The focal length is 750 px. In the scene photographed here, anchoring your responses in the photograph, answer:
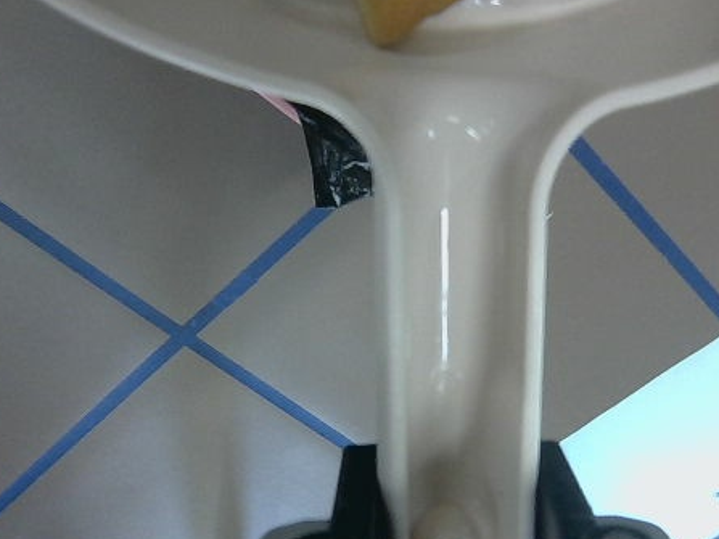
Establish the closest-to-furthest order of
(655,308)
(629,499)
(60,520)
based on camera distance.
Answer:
1. (655,308)
2. (60,520)
3. (629,499)

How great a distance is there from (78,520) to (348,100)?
0.463m

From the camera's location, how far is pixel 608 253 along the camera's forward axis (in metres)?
0.424

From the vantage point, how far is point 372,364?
459mm

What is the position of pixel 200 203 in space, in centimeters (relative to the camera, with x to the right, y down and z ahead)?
(-8.3, -3.4, 40.1)

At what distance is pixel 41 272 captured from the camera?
41.9cm

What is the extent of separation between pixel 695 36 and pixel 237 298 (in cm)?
30.9

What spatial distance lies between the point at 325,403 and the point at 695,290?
0.774 ft

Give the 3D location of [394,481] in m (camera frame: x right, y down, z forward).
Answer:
(0.007, 0.041, 0.143)

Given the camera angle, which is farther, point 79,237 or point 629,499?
point 629,499

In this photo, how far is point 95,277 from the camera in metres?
0.421

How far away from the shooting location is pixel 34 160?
38.6cm

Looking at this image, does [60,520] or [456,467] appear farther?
[60,520]

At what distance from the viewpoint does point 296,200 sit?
0.402 meters

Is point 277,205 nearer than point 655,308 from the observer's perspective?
Yes

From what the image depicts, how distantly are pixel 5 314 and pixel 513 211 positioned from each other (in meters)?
0.366

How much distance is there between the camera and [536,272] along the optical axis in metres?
0.144

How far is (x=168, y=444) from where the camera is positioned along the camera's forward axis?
0.486 metres

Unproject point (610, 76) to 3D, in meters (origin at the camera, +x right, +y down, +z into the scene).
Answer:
(0.053, -0.041, 0.159)

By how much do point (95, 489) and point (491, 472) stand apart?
0.424 m

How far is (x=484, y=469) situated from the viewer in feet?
0.482

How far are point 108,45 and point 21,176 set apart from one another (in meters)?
0.084

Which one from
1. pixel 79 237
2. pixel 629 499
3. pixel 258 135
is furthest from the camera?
pixel 629 499
